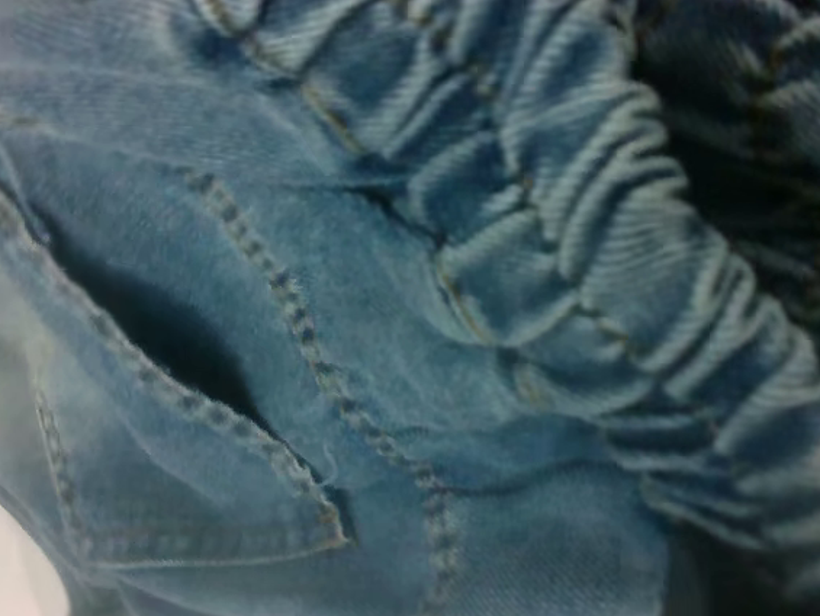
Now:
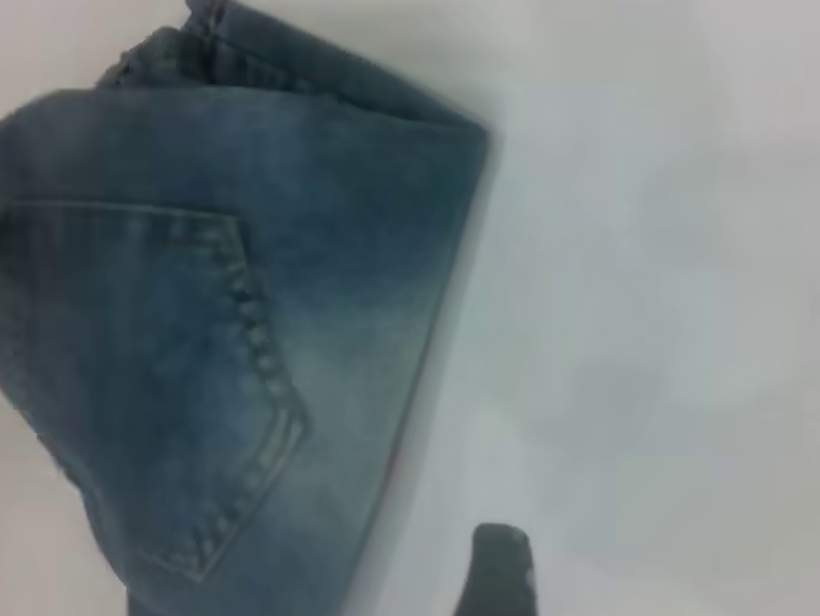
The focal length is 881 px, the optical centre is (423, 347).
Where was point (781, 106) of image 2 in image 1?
out of view
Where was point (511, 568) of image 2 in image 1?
on the gripper
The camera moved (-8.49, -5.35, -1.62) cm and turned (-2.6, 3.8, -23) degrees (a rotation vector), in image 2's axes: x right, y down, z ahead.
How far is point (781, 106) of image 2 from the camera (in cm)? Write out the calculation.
In image 1: out of view, so can't triangulate
Estimated depth ≈ 22.6 cm
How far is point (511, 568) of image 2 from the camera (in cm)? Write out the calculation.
In image 1: it moves with the camera, so can't triangulate
Estimated depth ≈ 11.0 cm
